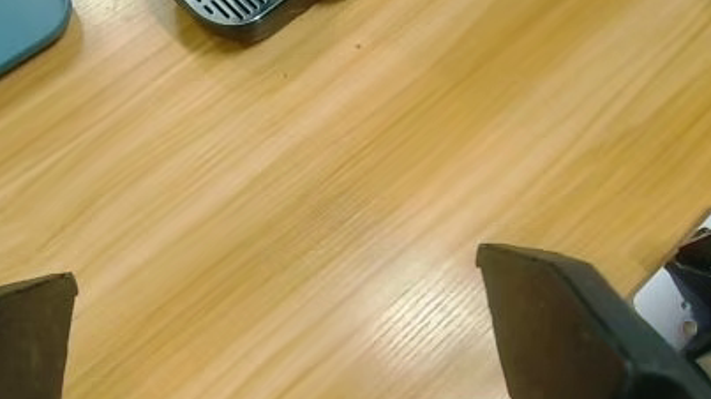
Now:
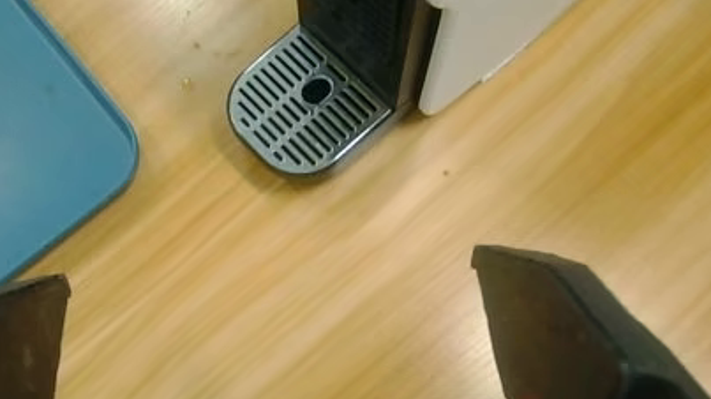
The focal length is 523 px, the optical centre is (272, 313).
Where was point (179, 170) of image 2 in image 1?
[111, 29]
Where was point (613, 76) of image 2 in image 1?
out of view
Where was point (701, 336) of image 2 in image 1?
[564, 183]
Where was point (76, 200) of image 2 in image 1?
[5, 49]
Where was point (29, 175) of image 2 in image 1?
out of view
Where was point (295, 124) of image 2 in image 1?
out of view
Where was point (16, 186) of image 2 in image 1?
out of view
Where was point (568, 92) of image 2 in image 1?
out of view
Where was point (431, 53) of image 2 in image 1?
out of view
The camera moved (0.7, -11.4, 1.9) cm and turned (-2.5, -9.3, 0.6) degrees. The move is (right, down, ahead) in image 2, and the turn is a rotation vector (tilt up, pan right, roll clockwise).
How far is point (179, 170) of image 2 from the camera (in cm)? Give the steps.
Match in image 1: (111, 29)
Lens distortion: small
Without the rotation = (111, 29) rotated by (2.5, 9.3, -0.6) degrees = (195, 11)
Parallax in y = 11 - 170 = -159 px
Pixels from centre = 11 - 313 = -302 px
Depth = (focal length × move down - pixels from centre × move ahead) / parallax = (523 × (-11.4) - (-302) × 1.9) / (-159) = (-5962.2 - (-573.8)) / (-159) = -5388.4 / (-159) = 33.9 cm
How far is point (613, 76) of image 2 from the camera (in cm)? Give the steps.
Match in image 1: out of view, so can't triangulate
Estimated depth ≈ 31.8 cm
